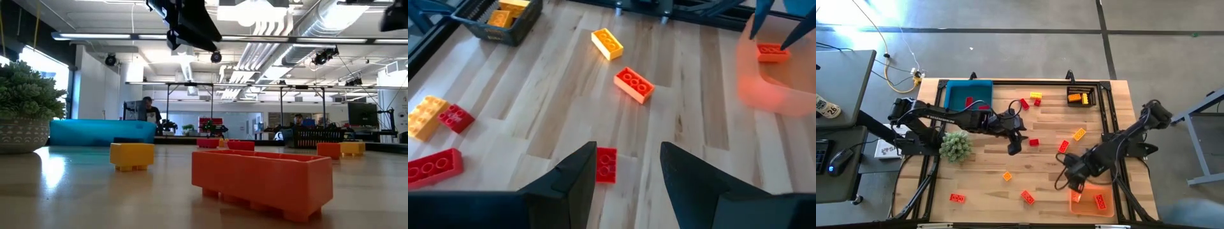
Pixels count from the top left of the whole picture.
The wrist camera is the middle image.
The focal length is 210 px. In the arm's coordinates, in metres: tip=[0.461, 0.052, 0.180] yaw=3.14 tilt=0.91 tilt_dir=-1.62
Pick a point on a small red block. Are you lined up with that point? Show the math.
Small red block: pixel (606, 165)
Going straight down, the gripper lands at: (614, 208)
Offset right in the picture ≈ -0.012 m
Offset up in the picture ≈ 0.051 m
Picture right, in the arm's axes = (cos(yaw), sin(yaw)) = (cos(3.14), sin(3.14)) = (-1.000, 0.002)
Picture up, in the arm's axes = (-sin(yaw), cos(yaw)) = (-0.002, -1.000)
Move = offset right * picture right + offset up * picture up = -0.012 * (-1.000, 0.002) + 0.051 * (-0.002, -1.000) = (0.012, -0.051) m
Goal = tip + move = (0.461, 0.052) + (0.012, -0.051) = (0.473, 0.001) m
Distance to move = sqrt(0.012^2 + (-0.051)^2) = 0.052 m
Lined up (within 0.02 m)? 0.052 >= 0.02, so no
